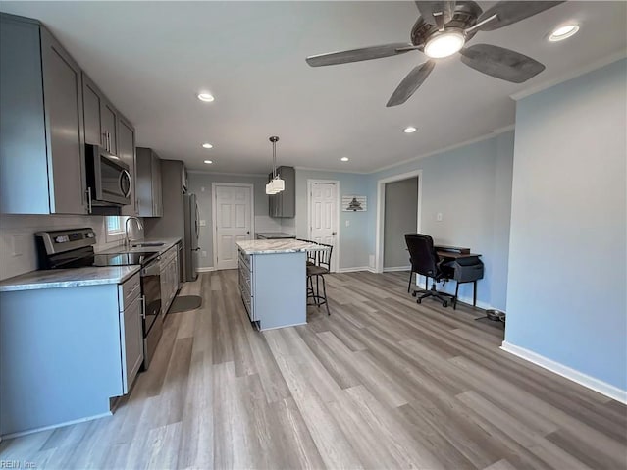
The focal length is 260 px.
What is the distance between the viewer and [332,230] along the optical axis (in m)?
6.01

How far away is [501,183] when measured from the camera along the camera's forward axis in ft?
11.0

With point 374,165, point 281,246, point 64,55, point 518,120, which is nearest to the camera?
point 64,55

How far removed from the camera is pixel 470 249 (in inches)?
152

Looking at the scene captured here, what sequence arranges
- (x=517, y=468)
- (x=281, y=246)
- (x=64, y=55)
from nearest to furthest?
(x=517, y=468) < (x=64, y=55) < (x=281, y=246)

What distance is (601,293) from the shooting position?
1912 millimetres

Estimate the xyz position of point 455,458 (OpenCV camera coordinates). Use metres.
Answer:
(0.76, 1.19, 1.38)

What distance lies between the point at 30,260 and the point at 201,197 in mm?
4469

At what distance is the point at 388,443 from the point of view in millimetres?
1475

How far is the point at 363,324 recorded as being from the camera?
3126 millimetres

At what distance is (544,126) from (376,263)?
13.7ft

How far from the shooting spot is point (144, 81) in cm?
211

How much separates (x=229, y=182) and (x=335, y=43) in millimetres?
5101

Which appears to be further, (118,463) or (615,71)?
(615,71)

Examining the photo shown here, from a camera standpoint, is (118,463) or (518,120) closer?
(118,463)

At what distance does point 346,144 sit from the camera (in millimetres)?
3913

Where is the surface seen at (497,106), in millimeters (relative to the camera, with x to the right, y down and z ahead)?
(1866, -1301, 2630)

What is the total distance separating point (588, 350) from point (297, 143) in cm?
372

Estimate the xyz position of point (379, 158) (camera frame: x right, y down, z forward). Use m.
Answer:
(1.23, -1.43, 4.85)

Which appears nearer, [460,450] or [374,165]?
[460,450]

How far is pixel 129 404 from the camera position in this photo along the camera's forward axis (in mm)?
1777

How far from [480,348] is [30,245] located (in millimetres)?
3834

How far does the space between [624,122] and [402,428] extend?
2523 millimetres
